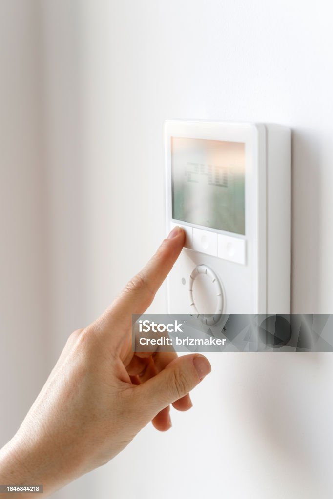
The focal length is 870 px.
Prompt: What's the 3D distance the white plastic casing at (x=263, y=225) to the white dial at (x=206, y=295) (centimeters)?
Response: 6.9 cm

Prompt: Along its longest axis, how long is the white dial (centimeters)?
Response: 3.7 cm

